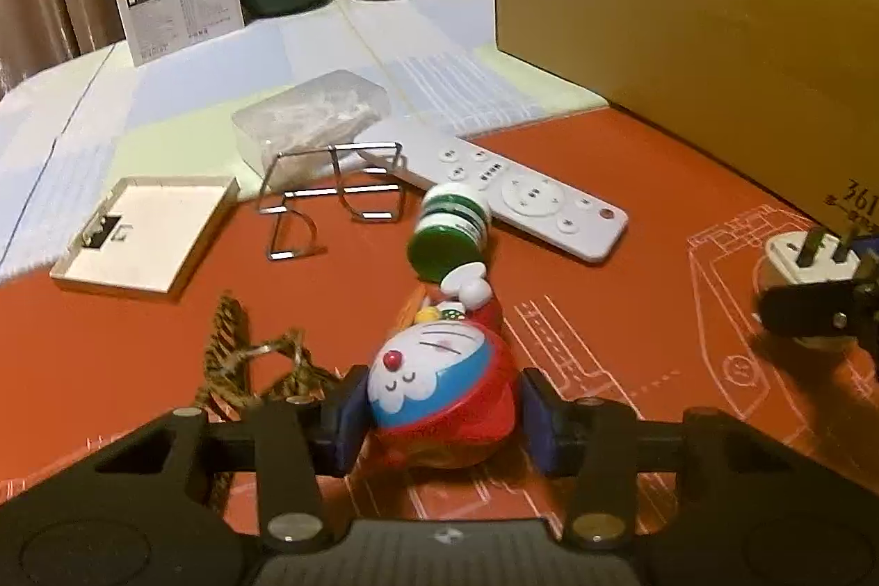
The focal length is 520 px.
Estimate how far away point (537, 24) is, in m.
0.356
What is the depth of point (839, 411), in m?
0.154
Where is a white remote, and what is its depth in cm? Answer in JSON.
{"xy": [544, 208], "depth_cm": 23.6}
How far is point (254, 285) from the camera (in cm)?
22.4
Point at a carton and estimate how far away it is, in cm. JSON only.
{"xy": [780, 53], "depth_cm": 21.1}
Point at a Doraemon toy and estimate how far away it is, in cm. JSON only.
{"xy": [444, 377], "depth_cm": 12.8}
